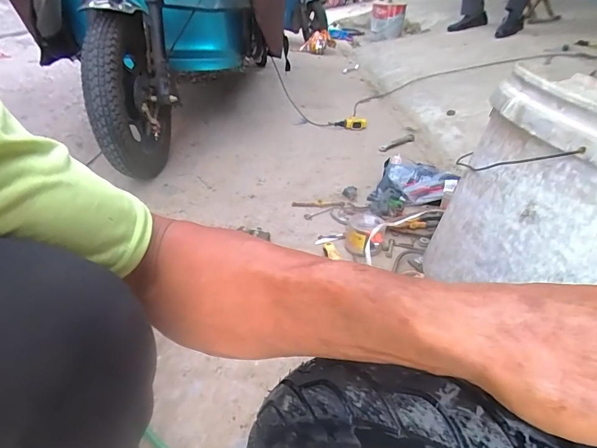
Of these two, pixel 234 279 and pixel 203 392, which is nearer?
pixel 234 279

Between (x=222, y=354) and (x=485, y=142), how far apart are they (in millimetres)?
505

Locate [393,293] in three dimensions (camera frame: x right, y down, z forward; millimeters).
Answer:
(48, 35, 192)

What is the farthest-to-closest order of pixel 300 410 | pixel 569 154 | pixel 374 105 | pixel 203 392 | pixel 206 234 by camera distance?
pixel 374 105, pixel 203 392, pixel 569 154, pixel 206 234, pixel 300 410

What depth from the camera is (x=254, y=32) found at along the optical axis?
4.822 ft

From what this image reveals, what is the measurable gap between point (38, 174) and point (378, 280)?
194 mm

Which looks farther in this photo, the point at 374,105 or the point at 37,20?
the point at 374,105

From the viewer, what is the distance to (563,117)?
438mm

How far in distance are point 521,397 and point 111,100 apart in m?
1.015

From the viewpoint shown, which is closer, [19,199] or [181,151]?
[19,199]

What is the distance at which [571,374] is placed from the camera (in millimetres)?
147

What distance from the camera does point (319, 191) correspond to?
1167 millimetres

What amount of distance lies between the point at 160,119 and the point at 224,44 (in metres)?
0.434

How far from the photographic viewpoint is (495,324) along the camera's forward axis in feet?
0.544

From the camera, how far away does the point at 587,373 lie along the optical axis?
0.477 ft

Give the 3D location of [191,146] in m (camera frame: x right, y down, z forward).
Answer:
(-0.408, -0.294, 1.455)

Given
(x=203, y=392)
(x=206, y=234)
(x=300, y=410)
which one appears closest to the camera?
(x=300, y=410)

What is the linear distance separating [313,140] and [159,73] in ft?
2.112

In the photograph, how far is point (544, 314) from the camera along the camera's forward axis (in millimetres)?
160

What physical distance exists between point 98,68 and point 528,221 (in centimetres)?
95.2

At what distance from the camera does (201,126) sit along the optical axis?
5.365 ft

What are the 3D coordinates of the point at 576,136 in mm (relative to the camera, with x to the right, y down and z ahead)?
(312, -98, 428)

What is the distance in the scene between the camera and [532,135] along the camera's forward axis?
18.42 inches
